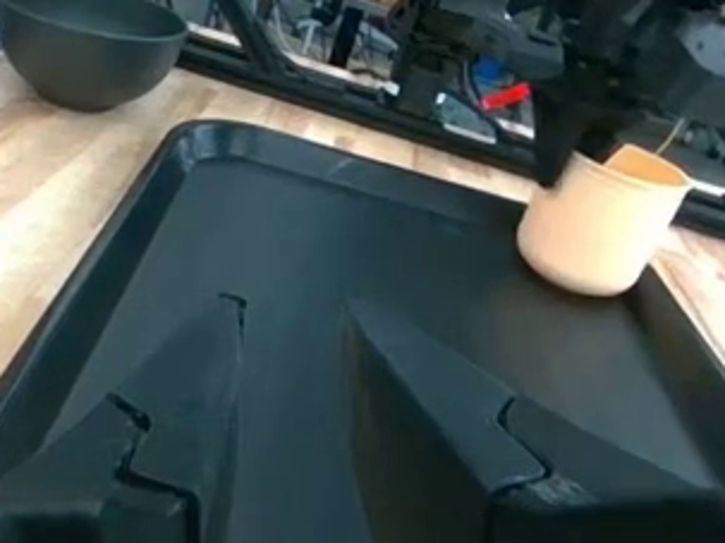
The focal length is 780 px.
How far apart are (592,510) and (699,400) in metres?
0.458

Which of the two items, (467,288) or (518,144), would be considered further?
(518,144)

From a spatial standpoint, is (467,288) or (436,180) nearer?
(467,288)

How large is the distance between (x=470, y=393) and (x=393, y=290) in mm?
408

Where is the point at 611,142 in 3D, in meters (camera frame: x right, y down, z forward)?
(0.154, -0.082, 0.518)

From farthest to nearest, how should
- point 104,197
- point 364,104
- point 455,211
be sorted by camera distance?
point 364,104, point 455,211, point 104,197

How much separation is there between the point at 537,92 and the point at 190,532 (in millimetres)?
510

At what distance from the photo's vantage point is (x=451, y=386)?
82 mm

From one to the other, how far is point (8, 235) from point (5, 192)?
52 mm

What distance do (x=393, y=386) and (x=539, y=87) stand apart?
46.9 centimetres

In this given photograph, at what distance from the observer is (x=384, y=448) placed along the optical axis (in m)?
0.091

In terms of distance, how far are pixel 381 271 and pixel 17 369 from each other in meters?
0.260

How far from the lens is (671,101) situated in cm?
45.5

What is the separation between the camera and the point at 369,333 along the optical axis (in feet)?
0.316

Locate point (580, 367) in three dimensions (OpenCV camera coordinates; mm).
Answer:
(123, 54, 484)

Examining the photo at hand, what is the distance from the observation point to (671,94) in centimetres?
45.4

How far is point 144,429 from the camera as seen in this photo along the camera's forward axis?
0.068m

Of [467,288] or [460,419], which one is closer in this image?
[460,419]

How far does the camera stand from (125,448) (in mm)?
64

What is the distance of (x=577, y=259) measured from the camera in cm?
55.6

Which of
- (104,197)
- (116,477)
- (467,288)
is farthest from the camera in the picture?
(467,288)

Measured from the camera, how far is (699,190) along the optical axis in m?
0.830

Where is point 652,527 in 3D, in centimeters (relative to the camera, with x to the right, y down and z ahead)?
(1.6, 1.5, 4.9)
